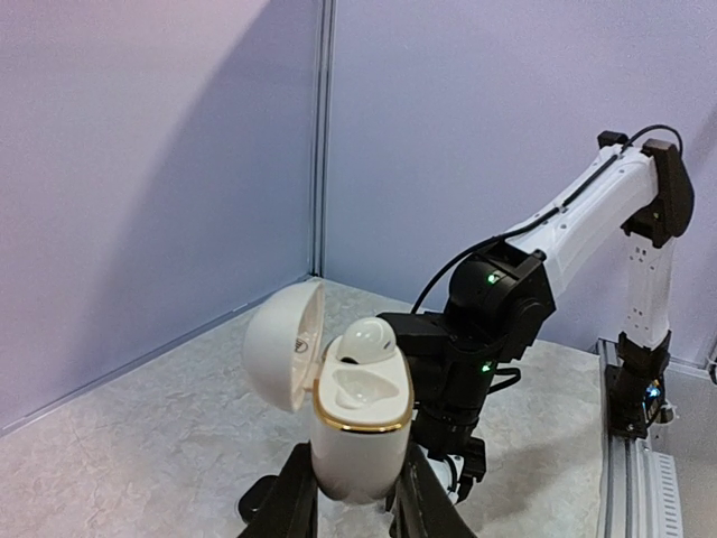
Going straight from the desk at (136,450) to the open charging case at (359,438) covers 48.2 cm.
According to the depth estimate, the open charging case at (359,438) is 6.9 cm from the camera.
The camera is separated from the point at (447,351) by 28.3 cm.
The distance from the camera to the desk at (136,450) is 39.8 cm.
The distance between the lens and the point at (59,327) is 45.7 cm.
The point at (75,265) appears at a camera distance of 46.9 cm.
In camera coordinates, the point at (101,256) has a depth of 50.7 cm.
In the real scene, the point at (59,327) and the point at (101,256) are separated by 13.2 cm, point to point.
